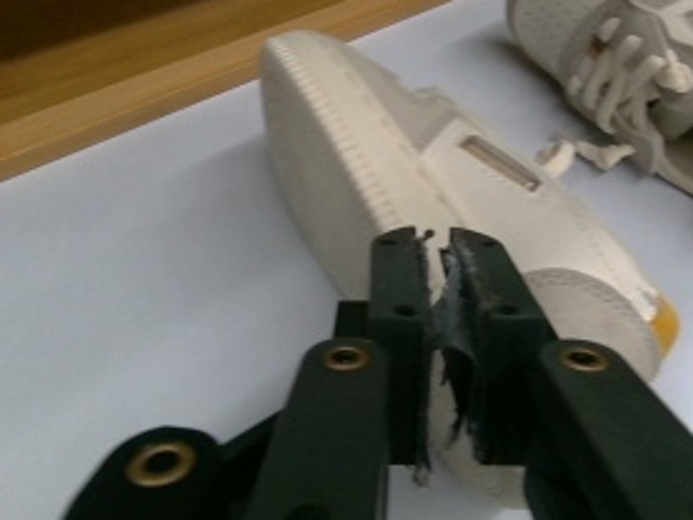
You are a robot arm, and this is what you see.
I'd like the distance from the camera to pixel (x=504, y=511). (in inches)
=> Approx. 6 in
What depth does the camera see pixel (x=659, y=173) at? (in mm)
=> Approx. 230 mm
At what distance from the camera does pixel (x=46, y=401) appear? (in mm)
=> Approx. 171 mm
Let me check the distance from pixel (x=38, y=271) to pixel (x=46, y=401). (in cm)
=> Approx. 5 cm
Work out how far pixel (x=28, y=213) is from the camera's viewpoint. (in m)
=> Approx. 0.21 m
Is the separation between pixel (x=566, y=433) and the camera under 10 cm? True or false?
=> True
